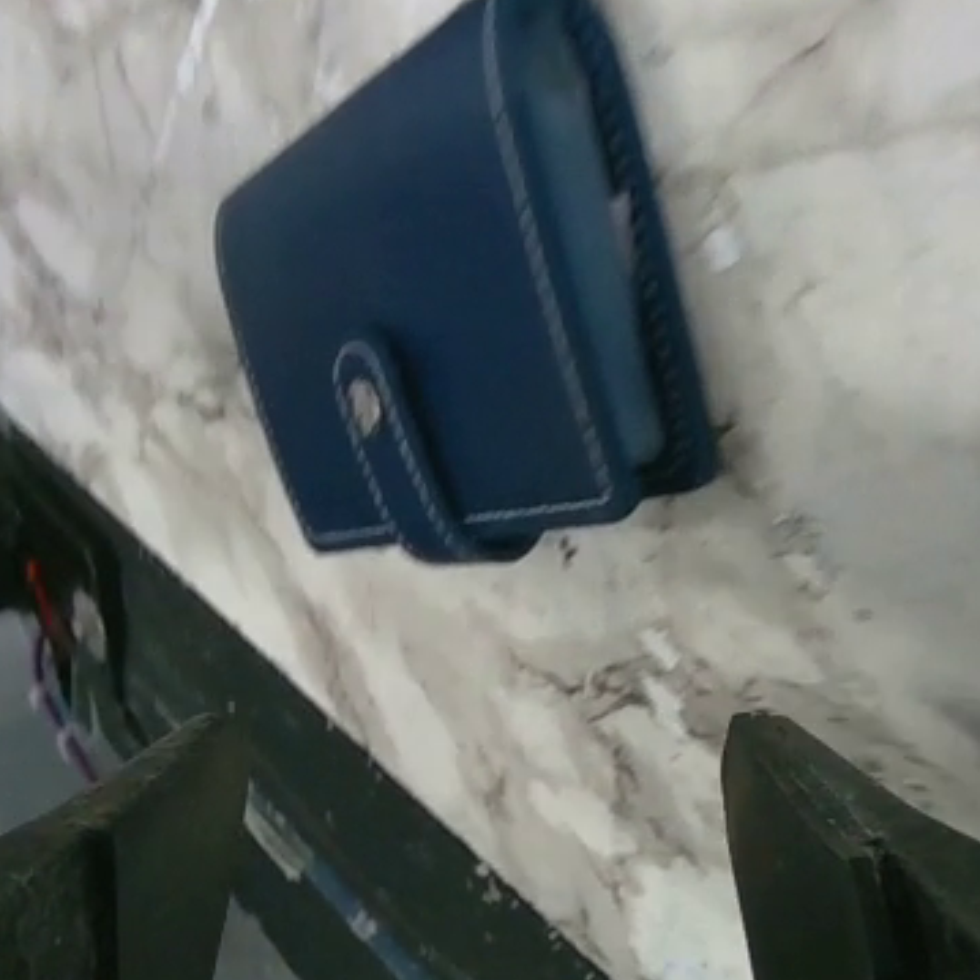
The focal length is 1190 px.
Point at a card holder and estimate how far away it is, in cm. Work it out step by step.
Pixel: (449, 274)
Endpoints: (390, 66), (525, 550)
Span in the image = sqrt((525 - 390)^2 + (550 - 66)^2) = 502 px
True span ≈ 7.5 cm
Depth = focal length * true span / span in the image = 1190 * 7.5 / 502 = 17.8 cm
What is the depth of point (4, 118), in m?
0.38
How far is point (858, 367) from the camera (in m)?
0.15
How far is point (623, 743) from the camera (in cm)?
21.5
